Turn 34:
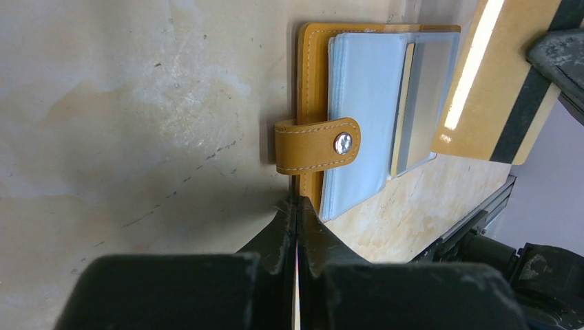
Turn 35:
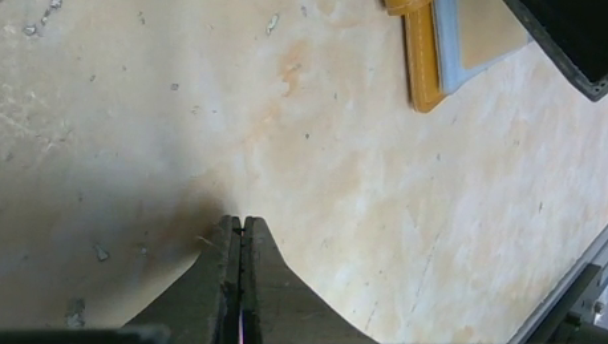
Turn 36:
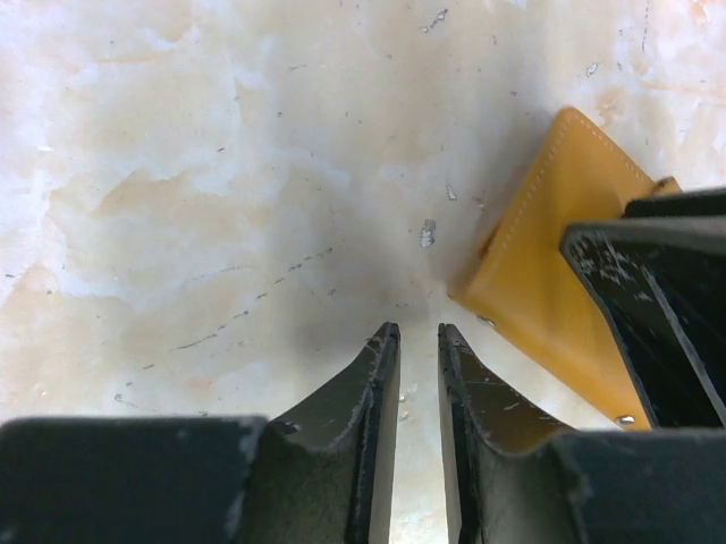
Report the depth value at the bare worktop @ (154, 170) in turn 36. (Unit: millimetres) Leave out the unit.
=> 130
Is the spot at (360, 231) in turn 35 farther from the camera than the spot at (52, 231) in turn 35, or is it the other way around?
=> spot at (360, 231) in turn 35
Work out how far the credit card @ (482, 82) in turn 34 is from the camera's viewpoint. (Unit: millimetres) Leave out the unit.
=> 154
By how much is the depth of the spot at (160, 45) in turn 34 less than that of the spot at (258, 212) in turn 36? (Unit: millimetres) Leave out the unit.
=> 49
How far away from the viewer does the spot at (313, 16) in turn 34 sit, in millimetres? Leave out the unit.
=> 127
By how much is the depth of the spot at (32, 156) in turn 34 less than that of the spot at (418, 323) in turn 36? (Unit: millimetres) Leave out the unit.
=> 80
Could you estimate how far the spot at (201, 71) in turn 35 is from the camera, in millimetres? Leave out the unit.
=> 133
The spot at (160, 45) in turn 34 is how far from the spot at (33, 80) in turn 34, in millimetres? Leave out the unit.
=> 33
